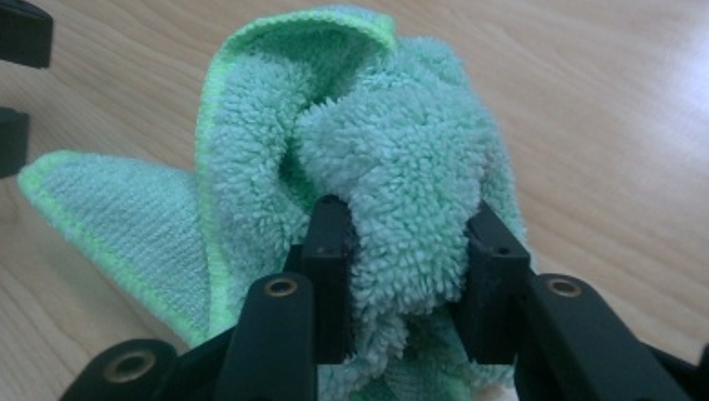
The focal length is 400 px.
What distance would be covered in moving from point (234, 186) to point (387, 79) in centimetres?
4.8

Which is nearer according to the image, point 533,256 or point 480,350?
point 480,350

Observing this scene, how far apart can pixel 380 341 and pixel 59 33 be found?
0.27 meters

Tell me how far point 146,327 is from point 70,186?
0.167ft

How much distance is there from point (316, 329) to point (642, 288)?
4.88 inches

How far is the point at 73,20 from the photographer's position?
9.74 inches

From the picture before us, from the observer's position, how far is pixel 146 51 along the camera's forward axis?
224mm

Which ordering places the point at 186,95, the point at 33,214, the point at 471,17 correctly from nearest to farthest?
the point at 33,214, the point at 186,95, the point at 471,17

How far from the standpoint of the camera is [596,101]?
0.611 ft

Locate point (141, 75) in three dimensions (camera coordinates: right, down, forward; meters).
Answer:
(-0.113, -0.066, 0.212)

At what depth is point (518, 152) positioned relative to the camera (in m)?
0.17

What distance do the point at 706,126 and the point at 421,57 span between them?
15.2 cm

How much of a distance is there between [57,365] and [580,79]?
0.25 meters

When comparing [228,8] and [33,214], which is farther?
[228,8]

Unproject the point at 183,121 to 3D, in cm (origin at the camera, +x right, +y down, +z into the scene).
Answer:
(-8.1, -3.8, 18.9)

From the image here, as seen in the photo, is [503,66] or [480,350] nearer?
[480,350]

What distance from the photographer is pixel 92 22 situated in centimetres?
24.5

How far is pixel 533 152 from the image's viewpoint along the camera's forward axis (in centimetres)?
16.9

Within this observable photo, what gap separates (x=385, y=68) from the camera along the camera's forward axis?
0.10 metres

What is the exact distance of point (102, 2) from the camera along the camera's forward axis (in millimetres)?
259

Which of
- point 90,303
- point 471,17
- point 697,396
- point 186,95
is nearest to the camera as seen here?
point 697,396

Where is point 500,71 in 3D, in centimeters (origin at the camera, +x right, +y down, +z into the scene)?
(7.5, -6.6, 20.2)

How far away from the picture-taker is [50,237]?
15.4cm
